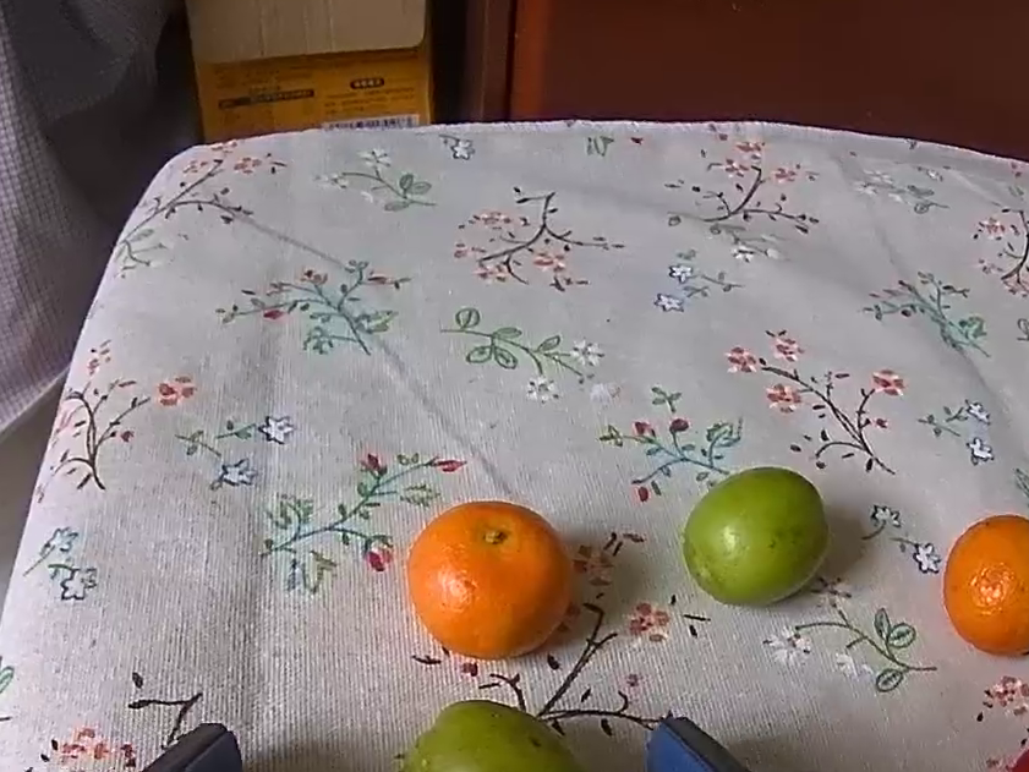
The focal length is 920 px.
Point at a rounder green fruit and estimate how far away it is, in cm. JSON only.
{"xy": [755, 532], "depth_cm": 18.2}
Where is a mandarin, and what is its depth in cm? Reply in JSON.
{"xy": [491, 579], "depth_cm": 17.3}
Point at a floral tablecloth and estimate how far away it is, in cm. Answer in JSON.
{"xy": [324, 261], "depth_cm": 27.7}
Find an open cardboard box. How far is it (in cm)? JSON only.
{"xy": [301, 3], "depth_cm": 40.1}
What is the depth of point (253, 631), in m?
0.187
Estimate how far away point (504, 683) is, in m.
0.183
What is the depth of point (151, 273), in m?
0.269
